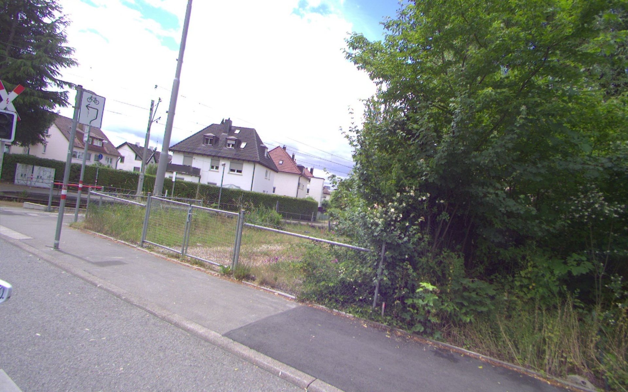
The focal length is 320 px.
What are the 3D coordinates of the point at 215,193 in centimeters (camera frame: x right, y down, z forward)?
(-906, -100, 2913)

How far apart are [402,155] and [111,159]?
66777mm

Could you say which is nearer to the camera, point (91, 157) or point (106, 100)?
point (106, 100)

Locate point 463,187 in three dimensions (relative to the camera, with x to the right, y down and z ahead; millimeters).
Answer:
(2068, -234, 4499)

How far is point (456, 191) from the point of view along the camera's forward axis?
4.57 metres

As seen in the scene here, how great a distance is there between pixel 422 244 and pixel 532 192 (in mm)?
2055

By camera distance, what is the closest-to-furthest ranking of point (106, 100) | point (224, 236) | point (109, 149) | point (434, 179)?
point (434, 179) < point (106, 100) < point (224, 236) < point (109, 149)

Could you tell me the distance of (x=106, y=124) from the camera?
6507mm

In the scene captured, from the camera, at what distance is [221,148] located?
4177 cm

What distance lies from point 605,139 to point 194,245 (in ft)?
27.6

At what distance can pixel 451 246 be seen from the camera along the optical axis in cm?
512

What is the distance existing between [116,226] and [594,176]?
381 inches

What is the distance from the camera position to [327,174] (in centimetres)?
517

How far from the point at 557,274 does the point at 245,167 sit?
3851 centimetres

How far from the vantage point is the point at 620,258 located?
4495 mm

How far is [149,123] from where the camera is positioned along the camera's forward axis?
22261 mm

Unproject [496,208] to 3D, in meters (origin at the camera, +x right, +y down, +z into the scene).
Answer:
(2.32, 0.05, 4.15)

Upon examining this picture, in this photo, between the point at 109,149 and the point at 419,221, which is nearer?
the point at 419,221

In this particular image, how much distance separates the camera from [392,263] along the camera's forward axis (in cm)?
442

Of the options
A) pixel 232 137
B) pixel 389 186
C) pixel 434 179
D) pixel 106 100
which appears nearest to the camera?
pixel 434 179

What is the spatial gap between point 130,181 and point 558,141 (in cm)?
2737

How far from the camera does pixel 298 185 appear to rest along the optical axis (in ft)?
183
